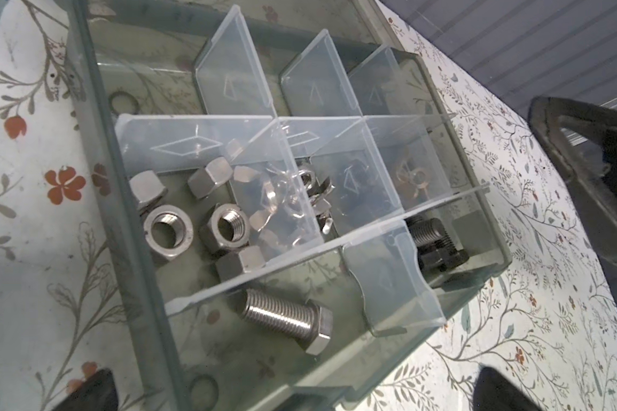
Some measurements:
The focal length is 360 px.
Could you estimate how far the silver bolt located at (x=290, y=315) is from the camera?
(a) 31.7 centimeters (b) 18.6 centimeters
(b)
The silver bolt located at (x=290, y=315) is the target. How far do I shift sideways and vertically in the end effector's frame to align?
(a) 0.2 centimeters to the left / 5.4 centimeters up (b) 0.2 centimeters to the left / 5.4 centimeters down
(b)
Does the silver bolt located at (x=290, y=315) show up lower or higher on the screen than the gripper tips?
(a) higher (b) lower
(a)
